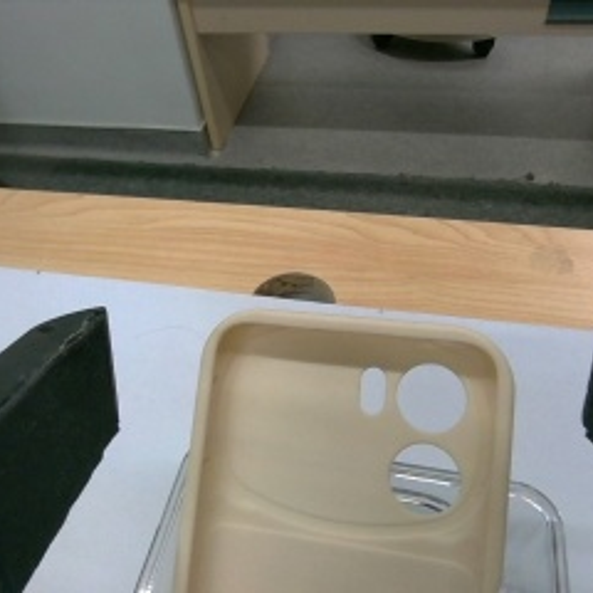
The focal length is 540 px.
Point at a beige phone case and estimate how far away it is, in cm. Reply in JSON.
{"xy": [297, 525], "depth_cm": 14.2}
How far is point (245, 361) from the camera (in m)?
0.149
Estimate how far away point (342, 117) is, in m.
1.585
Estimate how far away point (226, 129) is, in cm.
153.8
